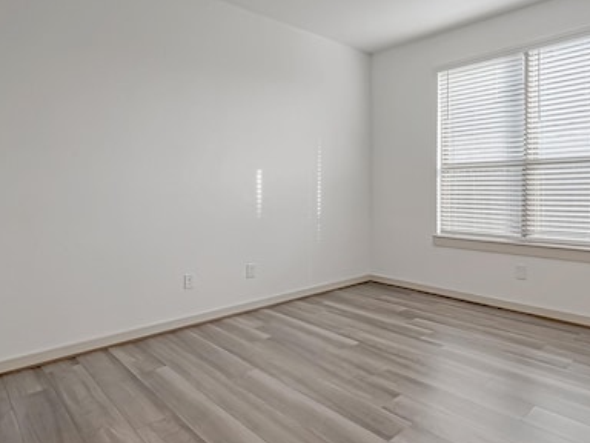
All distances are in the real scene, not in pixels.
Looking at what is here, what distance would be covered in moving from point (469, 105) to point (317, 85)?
162cm

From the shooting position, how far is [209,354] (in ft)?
9.72

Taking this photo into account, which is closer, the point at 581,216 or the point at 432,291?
the point at 581,216

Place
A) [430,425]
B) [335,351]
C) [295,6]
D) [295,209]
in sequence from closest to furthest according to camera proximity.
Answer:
[430,425]
[335,351]
[295,6]
[295,209]

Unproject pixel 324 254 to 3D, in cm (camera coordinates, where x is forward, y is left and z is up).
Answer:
(447, -37, -35)

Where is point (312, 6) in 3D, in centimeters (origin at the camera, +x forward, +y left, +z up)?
(349, -18, 192)

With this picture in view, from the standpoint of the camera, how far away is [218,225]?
371 centimetres

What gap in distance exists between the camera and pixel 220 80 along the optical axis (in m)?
3.61

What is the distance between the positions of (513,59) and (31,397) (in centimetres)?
425

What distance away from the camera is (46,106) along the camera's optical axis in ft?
9.54

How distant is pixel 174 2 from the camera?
331cm

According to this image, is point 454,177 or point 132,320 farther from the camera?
point 454,177

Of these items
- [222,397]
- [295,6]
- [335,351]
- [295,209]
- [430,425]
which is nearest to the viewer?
[430,425]

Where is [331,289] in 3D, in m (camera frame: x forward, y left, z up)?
(4.51, -0.44, -0.74)

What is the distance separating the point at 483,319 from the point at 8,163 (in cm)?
360

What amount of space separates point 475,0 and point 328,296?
3.15 m

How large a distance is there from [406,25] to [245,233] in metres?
2.57

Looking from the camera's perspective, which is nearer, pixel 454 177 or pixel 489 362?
pixel 489 362

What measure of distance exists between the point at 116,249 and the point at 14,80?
1252mm

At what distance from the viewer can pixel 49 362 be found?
301 centimetres

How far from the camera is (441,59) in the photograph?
12.9 ft

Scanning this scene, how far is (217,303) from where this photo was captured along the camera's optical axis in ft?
12.3

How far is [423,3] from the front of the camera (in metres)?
3.27
